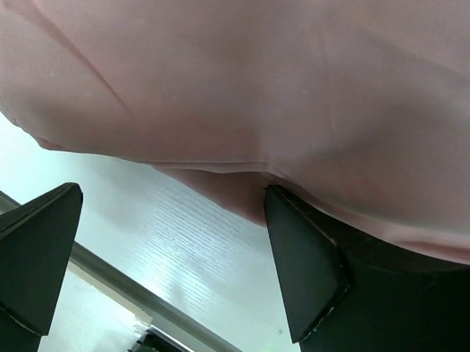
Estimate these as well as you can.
Q: Check whether the pink cloth near (302, 62) sits less than 30 mm away from the jaw tips. True or false?
A: false
